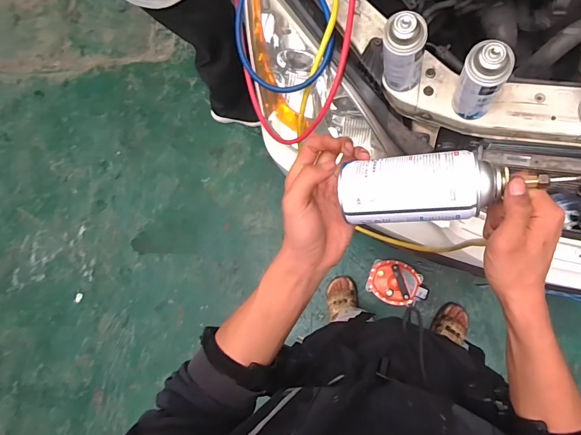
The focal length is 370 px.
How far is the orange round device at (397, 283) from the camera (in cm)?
134.6
